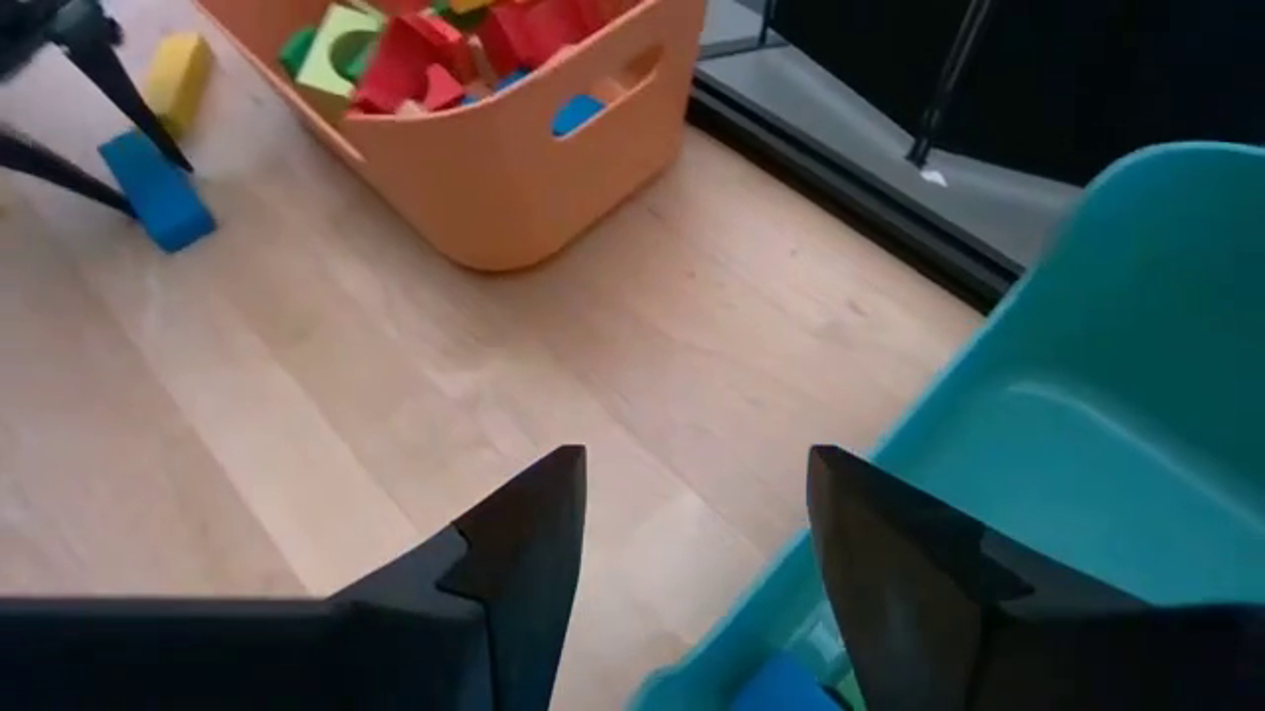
Sliding the camera sideways to get the green block at pixel (340,32) out of the shot quickest, which way should it move, left or right?
a: left
b: right
Answer:
b: right
Which of the image's two halves, left or right, should you print if you want the part of the teal bin at pixel (1082,433) in the print?
a: left
b: right
Answer:
b: right
